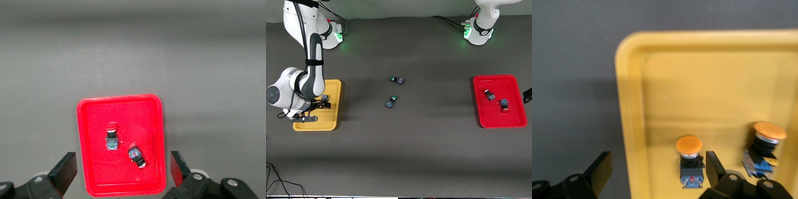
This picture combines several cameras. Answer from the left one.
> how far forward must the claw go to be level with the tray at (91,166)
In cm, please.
About 36.9 centimetres.
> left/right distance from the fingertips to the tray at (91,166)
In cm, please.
13.5 centimetres left.
